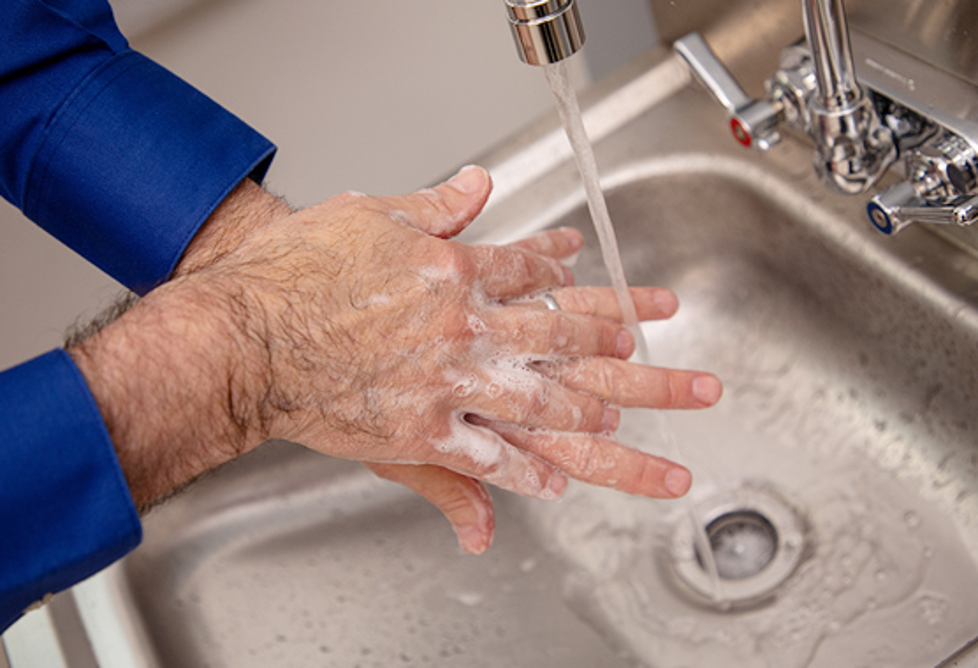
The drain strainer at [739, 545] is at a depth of 823mm.
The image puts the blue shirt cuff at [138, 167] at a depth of 757mm.
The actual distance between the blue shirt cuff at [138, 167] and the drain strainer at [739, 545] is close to 372mm.
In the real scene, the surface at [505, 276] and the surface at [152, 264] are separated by 177mm, point to point.
